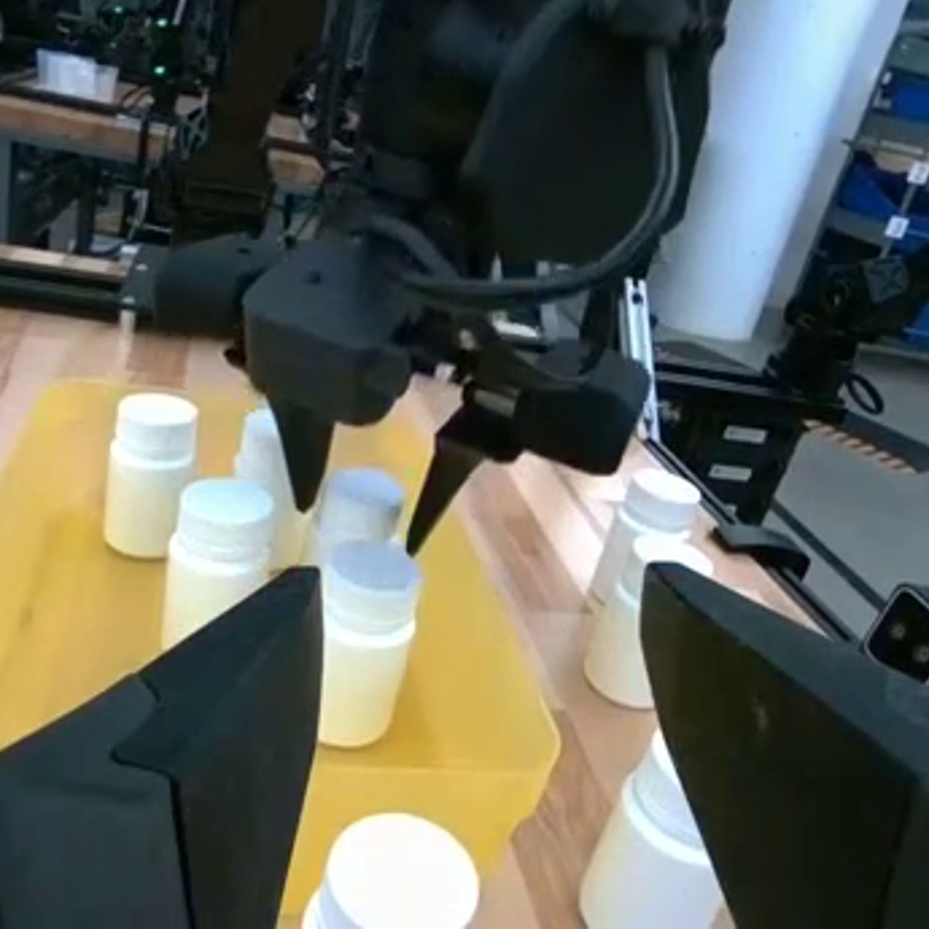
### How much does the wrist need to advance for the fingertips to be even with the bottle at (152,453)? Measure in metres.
0.271 metres

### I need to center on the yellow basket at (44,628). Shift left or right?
left

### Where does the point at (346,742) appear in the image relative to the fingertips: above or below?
below

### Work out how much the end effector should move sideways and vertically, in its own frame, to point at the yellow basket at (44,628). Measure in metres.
0.162 metres to the left, then 0.134 metres down

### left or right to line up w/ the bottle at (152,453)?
left

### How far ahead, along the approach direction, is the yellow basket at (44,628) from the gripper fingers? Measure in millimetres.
213 millimetres

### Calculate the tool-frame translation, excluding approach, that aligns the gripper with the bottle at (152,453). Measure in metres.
0.128 metres to the left, then 0.079 metres down

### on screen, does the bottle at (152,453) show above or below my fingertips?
above

